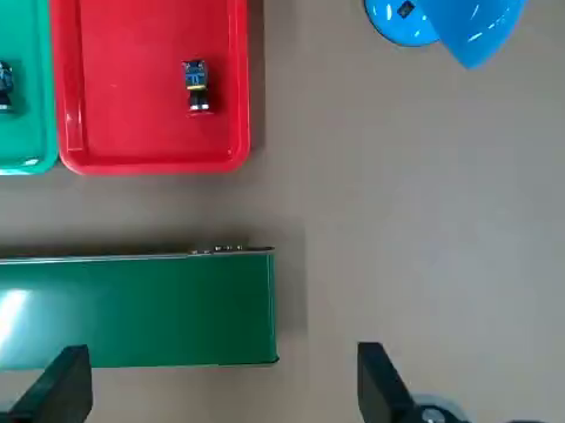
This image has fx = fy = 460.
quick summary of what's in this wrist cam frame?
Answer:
A top-down view of a beige-grey surface with a red tray and a bright green one side by side, each holding a small dark figure, plus a dark green box-like object, a shiny blue item at the top and black gripper fingers at the bottom.
Kindly provide the distance between the tabletop at column 463, row 233 and the surface at column 481, row 269. (in m)
Answer:
0.062
The surface at column 293, row 269 is how far from the camera? (in m)
Answer:
0.677
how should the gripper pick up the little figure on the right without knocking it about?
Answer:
pinch its sides gently, lift straight up
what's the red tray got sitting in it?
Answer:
a small blue and black figure
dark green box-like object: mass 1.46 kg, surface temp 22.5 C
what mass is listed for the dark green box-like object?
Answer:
Its listed mass is 1.46 kg.
How much distance separates the camera from the tabletop at column 463, row 233? (in m)
Answer:
0.684
